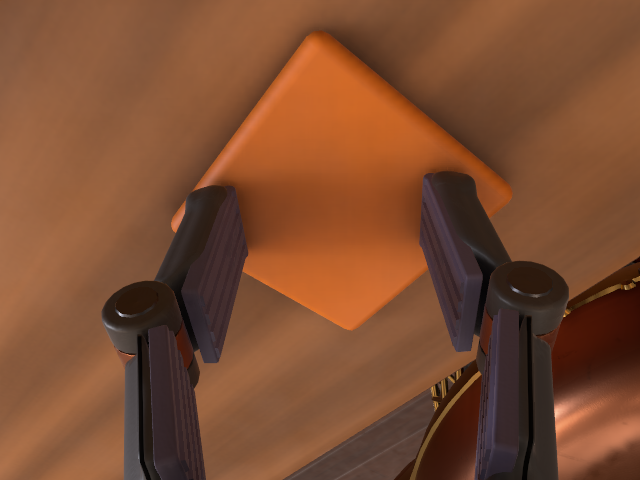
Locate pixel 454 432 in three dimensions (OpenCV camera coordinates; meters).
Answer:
(0.084, 0.120, 0.312)

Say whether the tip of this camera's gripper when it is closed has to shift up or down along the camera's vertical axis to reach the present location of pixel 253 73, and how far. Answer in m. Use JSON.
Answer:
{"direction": "up", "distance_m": 0.043}

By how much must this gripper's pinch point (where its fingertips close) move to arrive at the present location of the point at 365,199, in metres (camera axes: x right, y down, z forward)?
(0.010, -0.012, 0.007)

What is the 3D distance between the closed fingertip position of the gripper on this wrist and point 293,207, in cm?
1.7

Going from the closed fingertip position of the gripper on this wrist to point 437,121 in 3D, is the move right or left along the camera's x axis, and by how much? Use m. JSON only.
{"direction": "right", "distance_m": 0.029}

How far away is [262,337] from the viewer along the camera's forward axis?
190 millimetres

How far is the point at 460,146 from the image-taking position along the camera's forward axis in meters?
0.137

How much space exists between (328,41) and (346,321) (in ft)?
0.307

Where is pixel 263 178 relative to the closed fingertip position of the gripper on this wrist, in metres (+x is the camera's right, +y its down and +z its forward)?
(-0.019, -0.017, 0.003)

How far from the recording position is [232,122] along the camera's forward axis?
13.8cm

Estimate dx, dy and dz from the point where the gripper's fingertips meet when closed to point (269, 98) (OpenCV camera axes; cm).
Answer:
(-1.6, -3.6, -0.9)

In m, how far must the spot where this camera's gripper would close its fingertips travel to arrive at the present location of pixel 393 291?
0.040

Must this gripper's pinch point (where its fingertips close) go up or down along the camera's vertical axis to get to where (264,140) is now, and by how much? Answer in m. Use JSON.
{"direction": "up", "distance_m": 0.026}

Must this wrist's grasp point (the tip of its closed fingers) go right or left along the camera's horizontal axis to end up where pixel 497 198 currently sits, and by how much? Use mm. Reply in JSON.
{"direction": "right", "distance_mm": 48}

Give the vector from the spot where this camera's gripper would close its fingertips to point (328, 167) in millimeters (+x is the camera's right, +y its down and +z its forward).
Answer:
(-1, -20, 1)

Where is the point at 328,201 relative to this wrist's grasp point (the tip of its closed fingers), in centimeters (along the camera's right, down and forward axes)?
(-0.1, -1.1, 0.8)

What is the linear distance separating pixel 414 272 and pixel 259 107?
71 mm

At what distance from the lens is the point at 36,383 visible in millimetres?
207

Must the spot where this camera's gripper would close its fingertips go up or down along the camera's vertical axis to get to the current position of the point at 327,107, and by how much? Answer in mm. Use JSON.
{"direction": "up", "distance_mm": 34}

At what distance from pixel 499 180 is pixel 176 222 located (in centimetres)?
9.5
